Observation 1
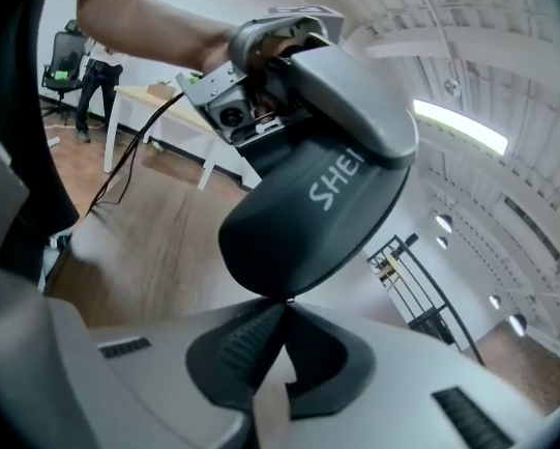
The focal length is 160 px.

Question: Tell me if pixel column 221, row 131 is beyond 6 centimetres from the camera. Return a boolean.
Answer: True

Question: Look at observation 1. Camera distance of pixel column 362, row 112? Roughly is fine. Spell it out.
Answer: Eight centimetres.

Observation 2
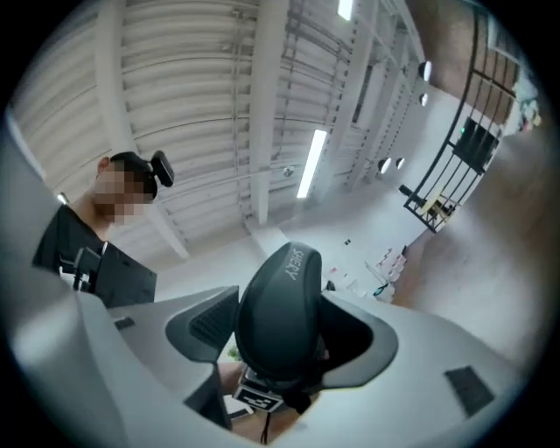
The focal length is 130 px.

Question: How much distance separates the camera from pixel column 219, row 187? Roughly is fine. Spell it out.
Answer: Two hundred six centimetres.

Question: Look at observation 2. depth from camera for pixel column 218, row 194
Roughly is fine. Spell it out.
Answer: Two hundred thirteen centimetres.

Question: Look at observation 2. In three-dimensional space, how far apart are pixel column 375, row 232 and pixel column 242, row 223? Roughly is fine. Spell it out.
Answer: Three hundred fifty-eight centimetres.

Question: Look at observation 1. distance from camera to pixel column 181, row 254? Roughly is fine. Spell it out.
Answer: Twenty-eight centimetres.

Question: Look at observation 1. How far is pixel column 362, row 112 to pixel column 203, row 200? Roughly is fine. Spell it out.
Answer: Forty-five centimetres.

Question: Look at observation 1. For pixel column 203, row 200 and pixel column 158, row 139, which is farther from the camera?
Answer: Pixel column 158, row 139.

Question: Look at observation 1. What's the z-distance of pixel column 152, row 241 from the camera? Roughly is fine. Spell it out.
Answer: Twenty-six centimetres.

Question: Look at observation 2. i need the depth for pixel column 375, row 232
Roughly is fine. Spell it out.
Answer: Three hundred twenty-six centimetres.

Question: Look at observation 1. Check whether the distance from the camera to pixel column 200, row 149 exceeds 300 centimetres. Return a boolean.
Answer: False

